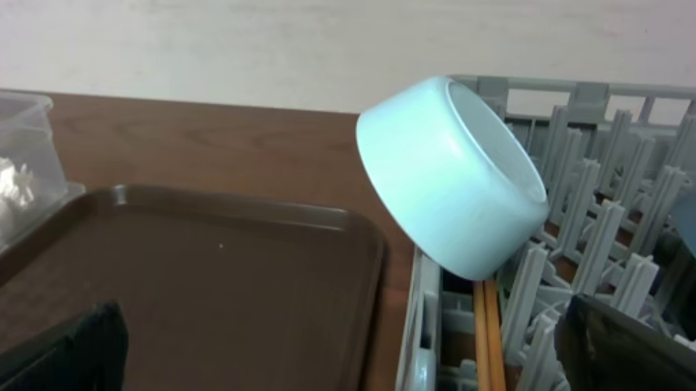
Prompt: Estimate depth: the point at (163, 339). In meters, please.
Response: 0.295 m.

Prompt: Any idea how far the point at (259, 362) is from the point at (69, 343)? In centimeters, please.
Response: 22.0 cm.

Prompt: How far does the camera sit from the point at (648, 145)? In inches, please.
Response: 14.9 in.

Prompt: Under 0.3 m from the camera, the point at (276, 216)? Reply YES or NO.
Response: NO.

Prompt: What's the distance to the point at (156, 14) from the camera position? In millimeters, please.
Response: 596 mm.

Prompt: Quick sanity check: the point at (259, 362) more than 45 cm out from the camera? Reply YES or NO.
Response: NO.

